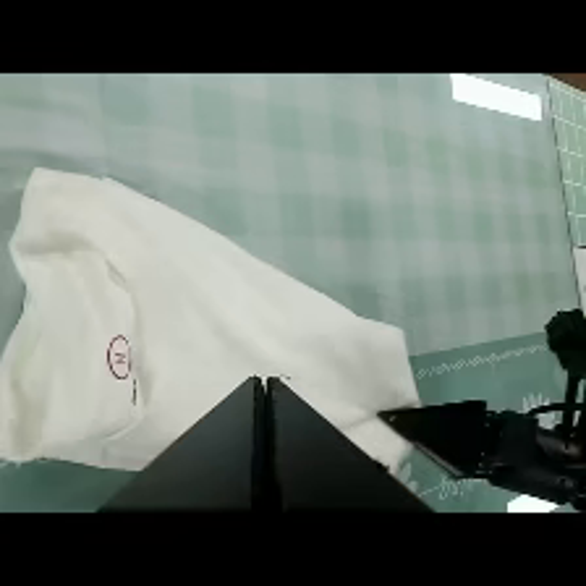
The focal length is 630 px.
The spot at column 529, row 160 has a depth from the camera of 34 inches.
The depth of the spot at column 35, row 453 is 14 inches.
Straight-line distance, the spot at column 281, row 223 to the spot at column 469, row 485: 14 inches.
